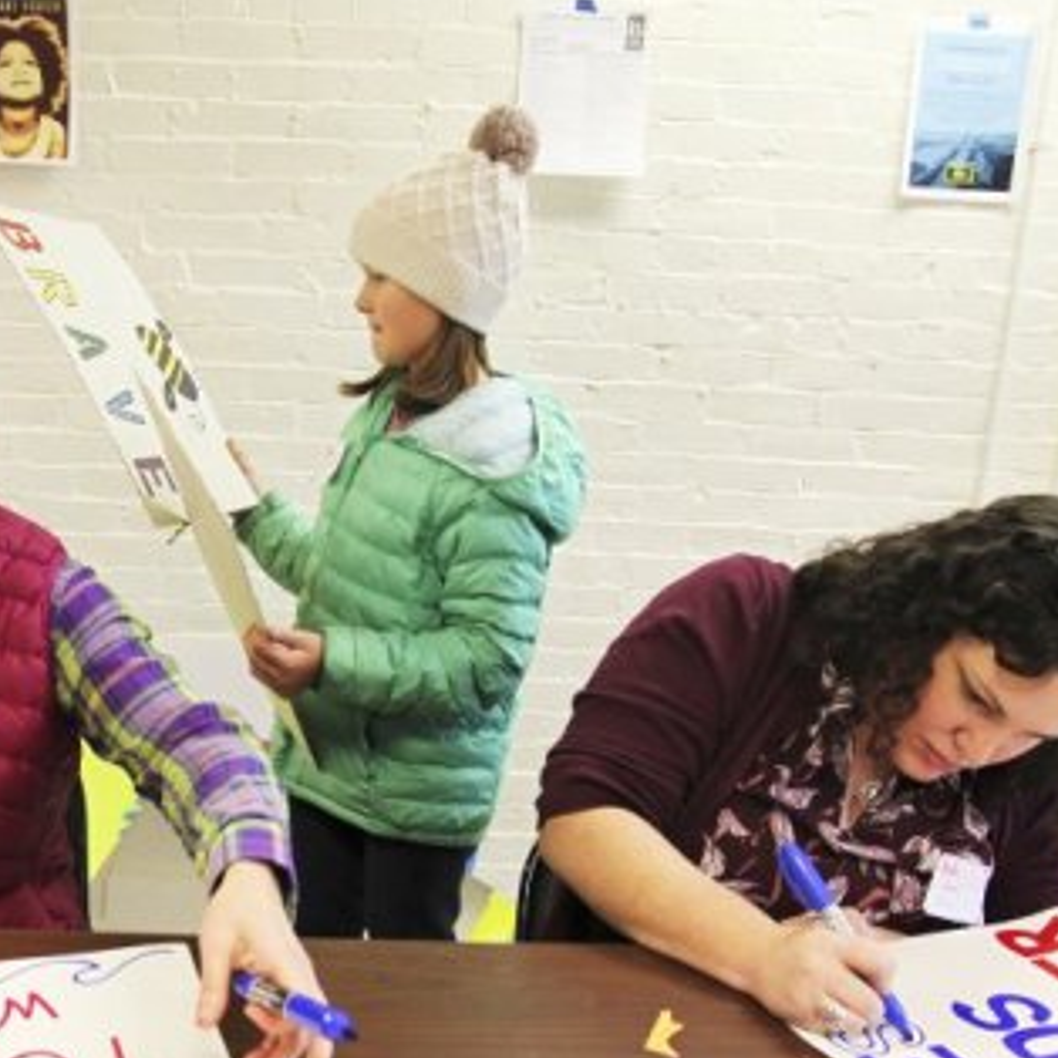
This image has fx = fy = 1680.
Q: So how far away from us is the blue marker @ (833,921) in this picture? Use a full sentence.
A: From the viewpoint of this photo, the blue marker @ (833,921) is 105 cm away.
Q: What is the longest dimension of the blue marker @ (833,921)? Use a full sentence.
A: A ruler laid along the blue marker @ (833,921) would read about 15 cm.
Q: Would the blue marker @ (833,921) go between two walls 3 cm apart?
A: Yes
